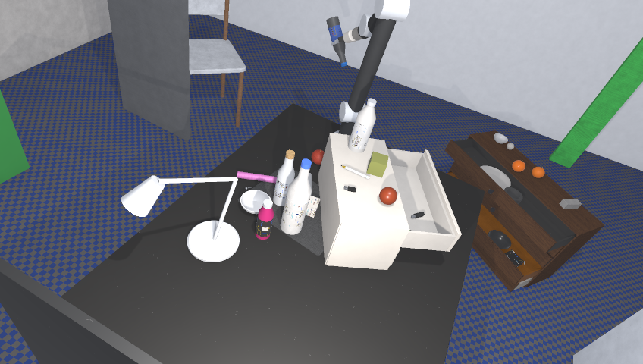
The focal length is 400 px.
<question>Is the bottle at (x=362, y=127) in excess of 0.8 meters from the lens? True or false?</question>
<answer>true</answer>
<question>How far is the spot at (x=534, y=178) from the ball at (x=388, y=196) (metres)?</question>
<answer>approximately 1.4 meters</answer>
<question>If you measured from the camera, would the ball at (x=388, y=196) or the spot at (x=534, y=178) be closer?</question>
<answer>the ball at (x=388, y=196)</answer>
